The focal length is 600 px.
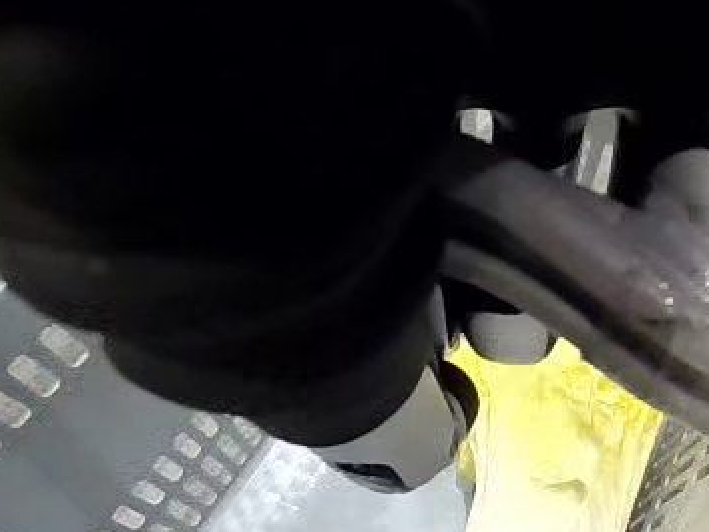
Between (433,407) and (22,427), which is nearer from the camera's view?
(433,407)

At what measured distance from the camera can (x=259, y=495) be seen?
0.351 meters

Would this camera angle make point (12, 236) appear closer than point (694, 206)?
Yes

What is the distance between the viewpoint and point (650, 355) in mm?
67

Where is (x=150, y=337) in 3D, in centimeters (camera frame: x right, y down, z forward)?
(-2.0, 0.7, 6.2)

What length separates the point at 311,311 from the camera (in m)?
0.063

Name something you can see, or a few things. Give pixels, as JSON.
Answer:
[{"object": "pale yellow vegetable", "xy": [552, 493]}]

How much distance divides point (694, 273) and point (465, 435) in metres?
0.056

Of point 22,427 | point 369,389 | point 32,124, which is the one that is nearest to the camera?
point 32,124

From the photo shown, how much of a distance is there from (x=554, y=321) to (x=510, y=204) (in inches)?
0.62

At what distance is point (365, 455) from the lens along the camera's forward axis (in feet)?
0.302

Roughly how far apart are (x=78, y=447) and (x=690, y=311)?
252 mm

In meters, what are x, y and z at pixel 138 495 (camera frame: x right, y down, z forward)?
(-0.106, 0.113, 0.296)

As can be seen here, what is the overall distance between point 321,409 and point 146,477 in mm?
256

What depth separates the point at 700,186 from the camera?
0.280 ft

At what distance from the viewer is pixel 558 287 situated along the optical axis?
0.071 m

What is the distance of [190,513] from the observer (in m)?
0.333

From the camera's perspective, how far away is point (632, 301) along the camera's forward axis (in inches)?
2.64
